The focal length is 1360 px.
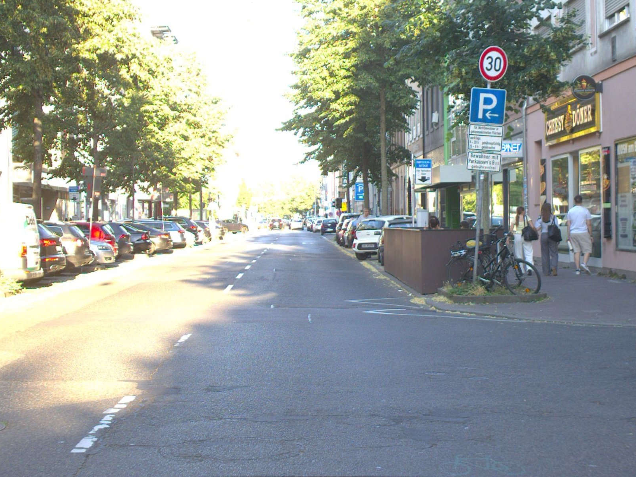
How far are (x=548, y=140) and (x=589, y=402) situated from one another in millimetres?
27102

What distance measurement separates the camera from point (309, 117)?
63.1 meters

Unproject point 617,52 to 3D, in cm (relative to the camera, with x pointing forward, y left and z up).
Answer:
(2977, -653, 404)

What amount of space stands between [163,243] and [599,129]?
103 ft

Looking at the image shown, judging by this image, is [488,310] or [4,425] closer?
[4,425]

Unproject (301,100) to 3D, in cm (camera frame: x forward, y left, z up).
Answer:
(6512, 80, 654)

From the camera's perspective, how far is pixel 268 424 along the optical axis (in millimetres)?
10138

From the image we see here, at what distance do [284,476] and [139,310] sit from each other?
1533cm

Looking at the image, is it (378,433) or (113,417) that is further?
(113,417)

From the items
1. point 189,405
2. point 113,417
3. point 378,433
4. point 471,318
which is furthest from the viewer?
point 471,318

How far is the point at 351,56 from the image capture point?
50754 mm

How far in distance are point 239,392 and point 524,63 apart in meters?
13.3

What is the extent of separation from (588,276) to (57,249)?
39.9 feet

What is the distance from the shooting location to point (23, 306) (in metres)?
25.4

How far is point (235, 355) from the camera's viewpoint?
15.6 meters

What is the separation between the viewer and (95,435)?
31.1 feet

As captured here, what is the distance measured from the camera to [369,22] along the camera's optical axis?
5162cm

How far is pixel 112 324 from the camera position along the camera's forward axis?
20233 mm

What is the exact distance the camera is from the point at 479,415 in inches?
420

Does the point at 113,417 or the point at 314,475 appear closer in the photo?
the point at 314,475

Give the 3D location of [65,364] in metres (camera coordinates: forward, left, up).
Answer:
(14.43, 2.68, -1.32)

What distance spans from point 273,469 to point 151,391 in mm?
4137

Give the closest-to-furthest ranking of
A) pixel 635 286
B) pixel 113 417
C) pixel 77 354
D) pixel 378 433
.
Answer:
pixel 378 433 < pixel 113 417 < pixel 77 354 < pixel 635 286
